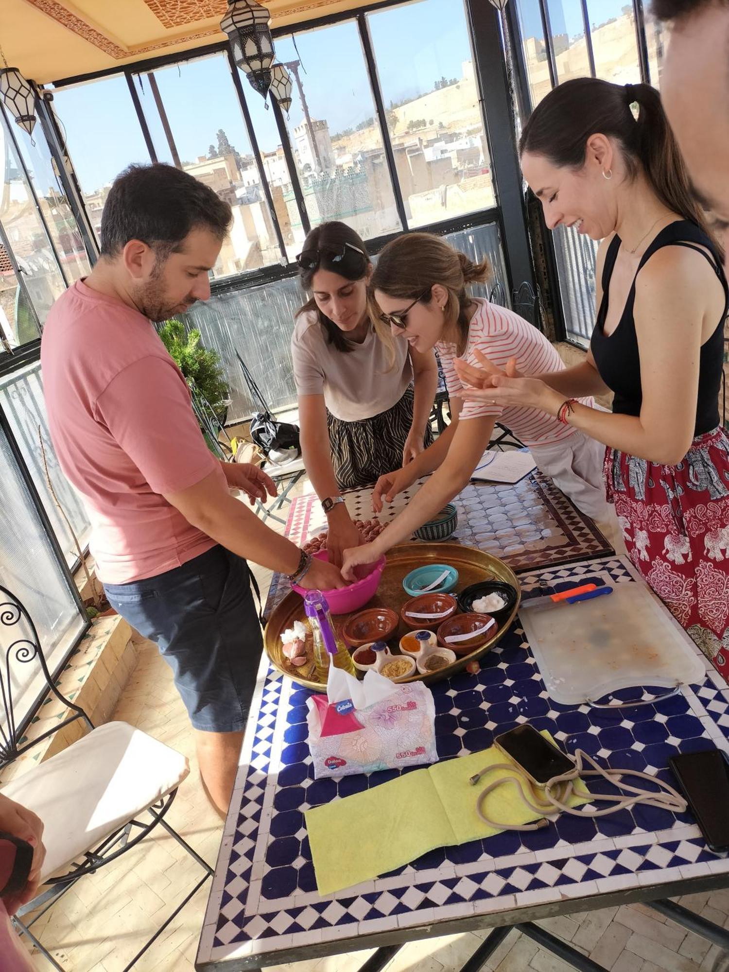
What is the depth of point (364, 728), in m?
1.162
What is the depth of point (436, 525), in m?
1.899
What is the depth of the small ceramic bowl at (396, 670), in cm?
137.4
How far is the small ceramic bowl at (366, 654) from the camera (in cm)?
141.2
